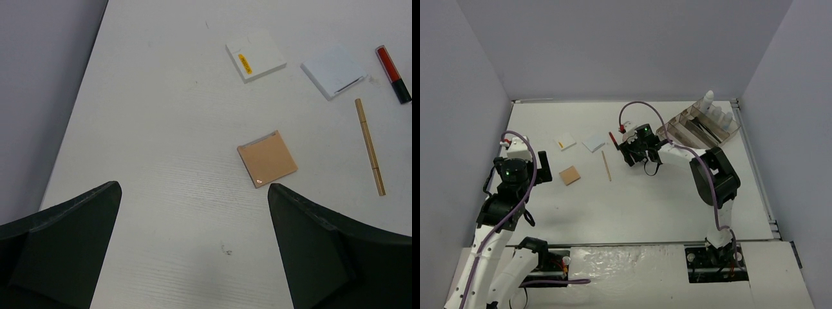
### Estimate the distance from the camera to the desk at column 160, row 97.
40.9 centimetres

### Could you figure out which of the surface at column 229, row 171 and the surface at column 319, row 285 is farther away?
the surface at column 229, row 171

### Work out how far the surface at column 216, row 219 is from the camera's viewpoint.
35.7 centimetres

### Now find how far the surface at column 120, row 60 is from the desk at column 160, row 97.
10.2 centimetres

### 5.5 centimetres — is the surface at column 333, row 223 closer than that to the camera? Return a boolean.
false

